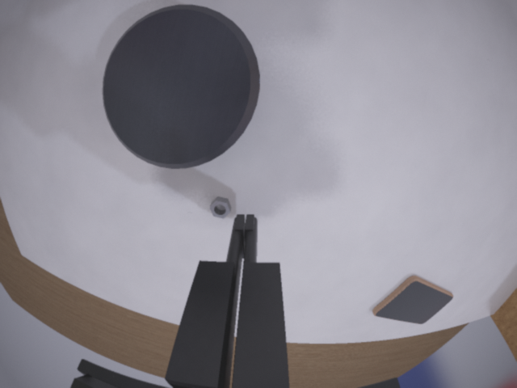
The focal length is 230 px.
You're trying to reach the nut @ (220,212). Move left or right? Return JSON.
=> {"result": "left"}
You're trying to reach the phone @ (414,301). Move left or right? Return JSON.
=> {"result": "right"}
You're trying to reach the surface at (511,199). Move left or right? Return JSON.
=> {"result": "right"}
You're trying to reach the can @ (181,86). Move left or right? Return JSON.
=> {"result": "left"}
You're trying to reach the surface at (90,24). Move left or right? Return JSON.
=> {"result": "left"}
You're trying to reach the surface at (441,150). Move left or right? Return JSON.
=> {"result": "right"}
